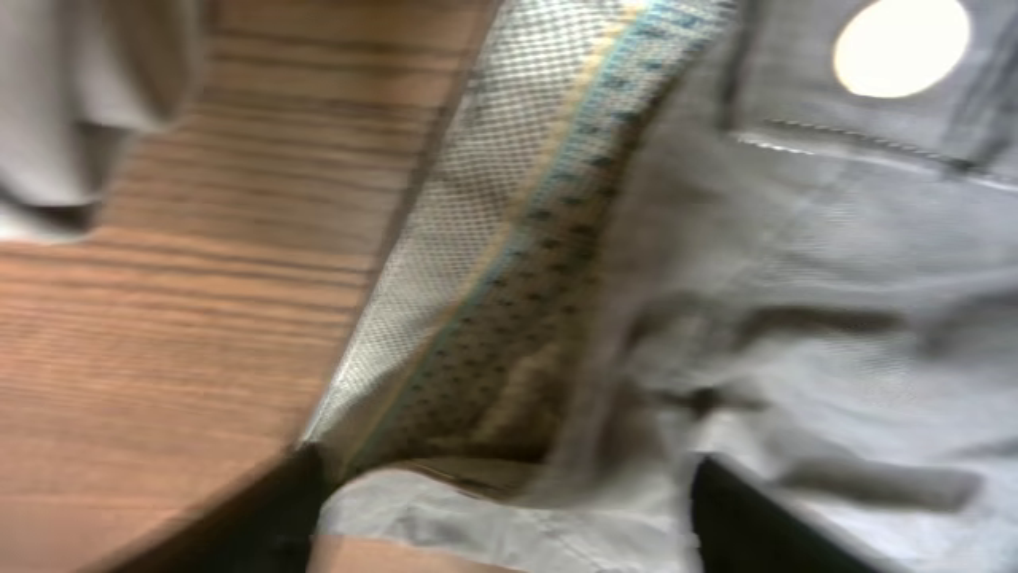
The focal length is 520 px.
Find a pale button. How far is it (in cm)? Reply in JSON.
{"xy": [902, 42], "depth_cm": 8.1}
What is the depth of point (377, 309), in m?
0.139
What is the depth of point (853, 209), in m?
0.100
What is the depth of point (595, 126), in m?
0.098
